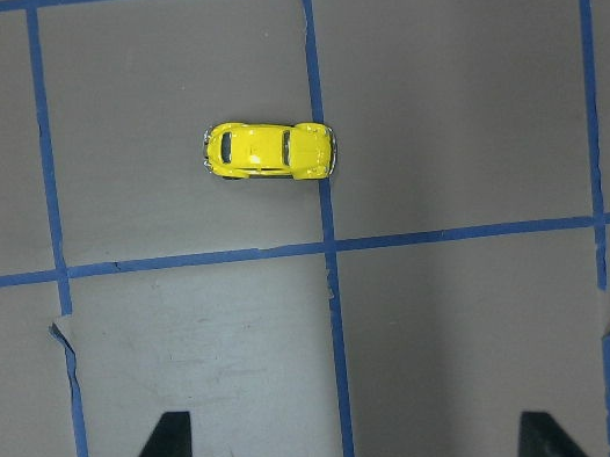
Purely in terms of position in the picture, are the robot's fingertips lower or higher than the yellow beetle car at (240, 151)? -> Lower.
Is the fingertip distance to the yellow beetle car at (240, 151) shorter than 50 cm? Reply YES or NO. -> YES.
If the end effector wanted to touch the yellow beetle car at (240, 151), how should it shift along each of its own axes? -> 7.0 cm left, 9.4 cm up, 30.2 cm forward.
